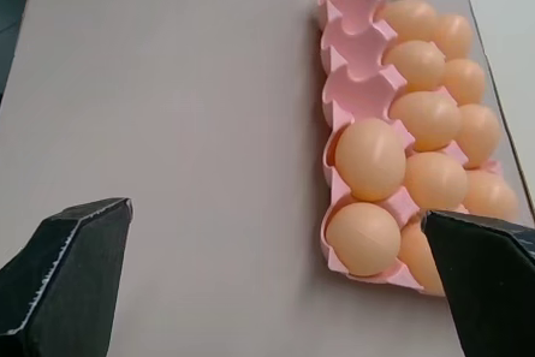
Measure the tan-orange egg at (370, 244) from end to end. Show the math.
Real size ≈ 3.6 cm
Edge pixels: (343, 208), (387, 267)
Size in the image = sqrt((387 - 343)^2 + (267 - 208)^2) = 74 px
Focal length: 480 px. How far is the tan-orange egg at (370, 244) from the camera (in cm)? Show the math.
Distance from the camera = focal length * real size / size in the image = 480 * 3.6 / 74 = 23.4 cm
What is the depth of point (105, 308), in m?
0.09
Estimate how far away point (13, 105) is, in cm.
22.3
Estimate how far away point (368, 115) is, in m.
0.30
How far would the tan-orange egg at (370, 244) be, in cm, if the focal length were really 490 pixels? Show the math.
Distance from the camera = focal length * real size / size in the image = 490 * 3.6 / 74 = 23.8 cm
